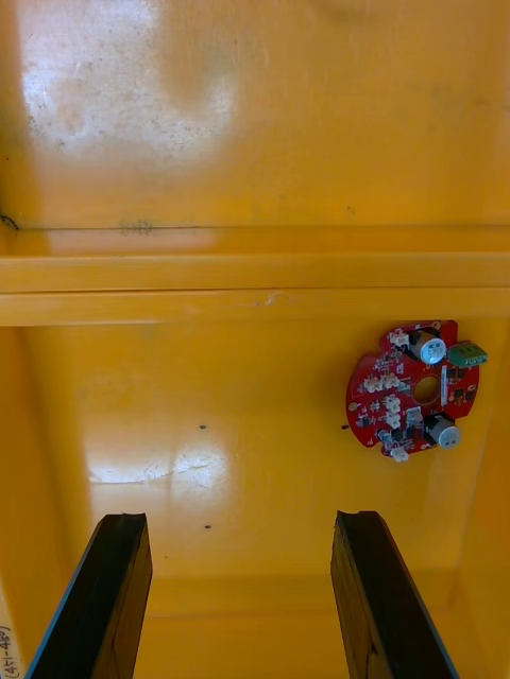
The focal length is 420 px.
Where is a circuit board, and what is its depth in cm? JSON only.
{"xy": [387, 399], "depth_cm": 25.7}
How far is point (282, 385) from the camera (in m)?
0.268
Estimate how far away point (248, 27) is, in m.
0.203
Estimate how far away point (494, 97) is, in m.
0.215
